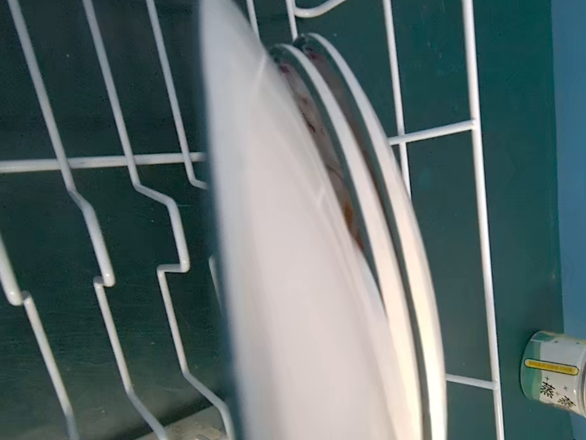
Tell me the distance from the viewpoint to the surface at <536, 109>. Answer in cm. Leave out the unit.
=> 43.6
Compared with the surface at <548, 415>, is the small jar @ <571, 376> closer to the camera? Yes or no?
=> yes
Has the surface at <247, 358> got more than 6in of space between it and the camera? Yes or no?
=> no
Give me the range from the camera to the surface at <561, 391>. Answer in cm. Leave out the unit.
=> 37.5
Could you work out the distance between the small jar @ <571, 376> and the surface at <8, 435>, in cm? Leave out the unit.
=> 45.3
